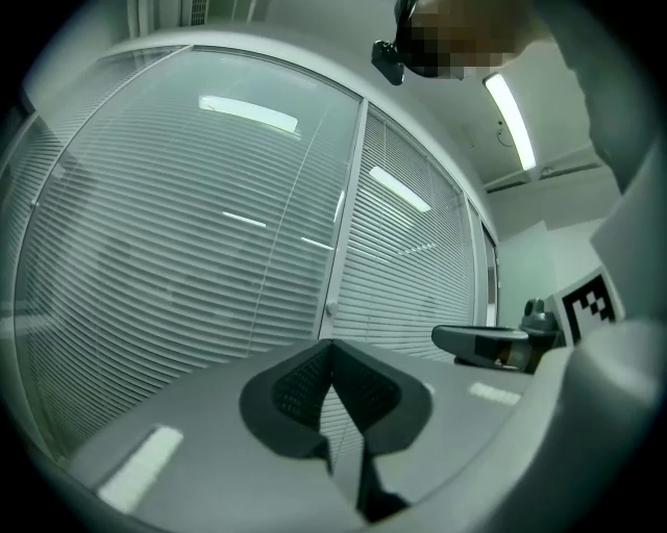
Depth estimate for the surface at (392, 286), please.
Approx. 523mm
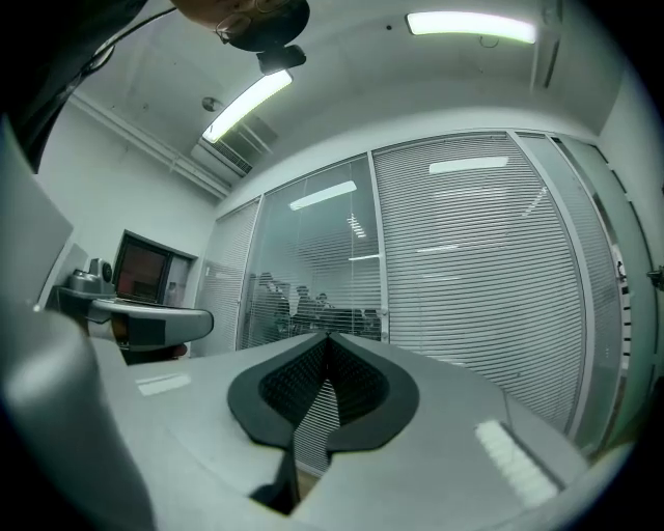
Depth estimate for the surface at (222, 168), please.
Approx. 1949mm
